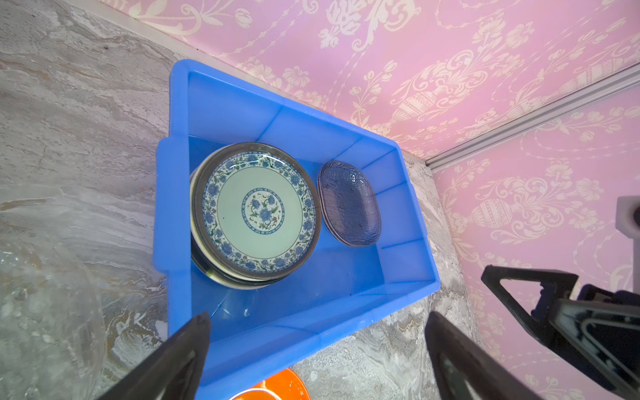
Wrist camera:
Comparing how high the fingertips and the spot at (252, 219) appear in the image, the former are lower.
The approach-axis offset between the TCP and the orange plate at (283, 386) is 6.9 centimeters.
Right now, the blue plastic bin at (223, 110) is 22.6 centimeters from the gripper tips.
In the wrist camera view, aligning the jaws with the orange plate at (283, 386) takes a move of 3.5 centimeters to the left and 19.1 centimeters down.
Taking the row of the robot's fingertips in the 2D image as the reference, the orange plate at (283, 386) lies below it.
